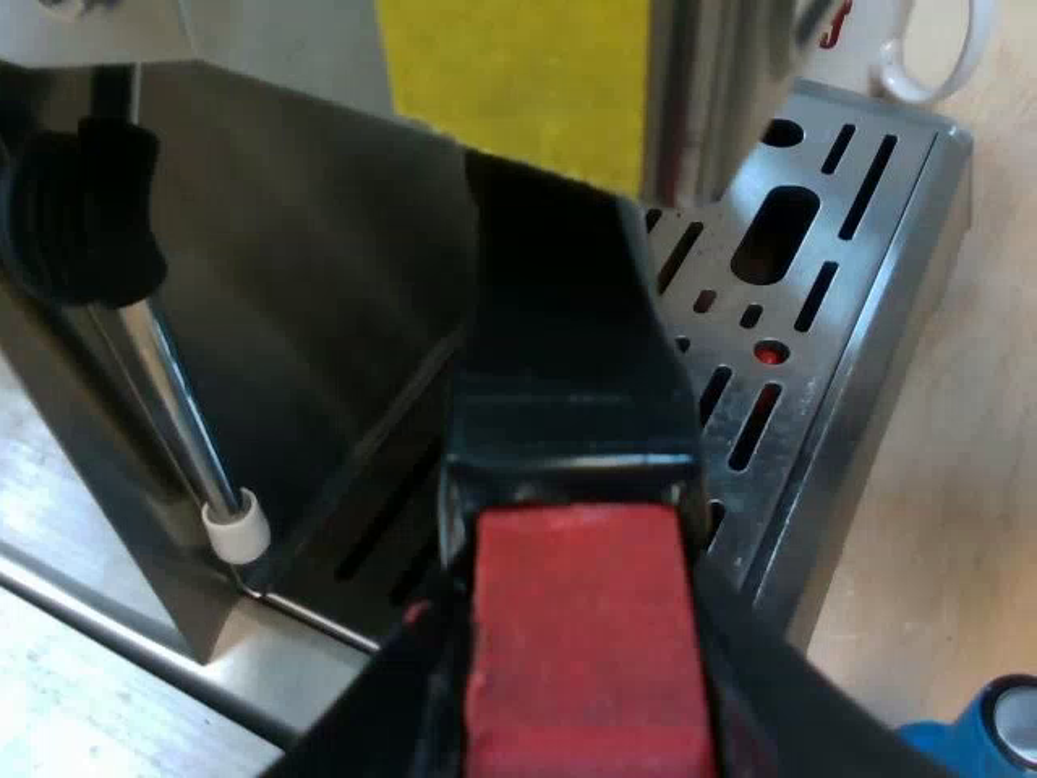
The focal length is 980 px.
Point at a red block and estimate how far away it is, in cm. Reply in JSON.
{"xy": [585, 684], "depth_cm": 8.2}
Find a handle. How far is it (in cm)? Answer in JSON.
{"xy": [898, 81], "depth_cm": 47.0}
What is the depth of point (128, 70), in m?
0.158
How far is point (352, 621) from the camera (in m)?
0.246
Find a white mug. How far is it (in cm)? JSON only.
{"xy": [859, 55], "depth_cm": 46.6}
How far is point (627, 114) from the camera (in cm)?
8.3
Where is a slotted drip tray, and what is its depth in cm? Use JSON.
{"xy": [801, 284], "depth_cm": 32.6}
